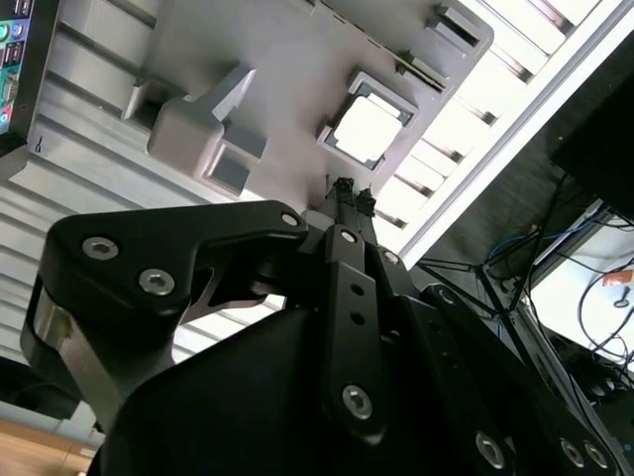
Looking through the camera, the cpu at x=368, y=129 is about thirty-one centimetres away.
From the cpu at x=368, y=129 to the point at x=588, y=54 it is eighteen centimetres.
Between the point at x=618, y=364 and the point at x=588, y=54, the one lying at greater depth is the point at x=618, y=364.
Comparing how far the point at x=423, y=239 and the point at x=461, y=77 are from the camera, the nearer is the point at x=461, y=77.
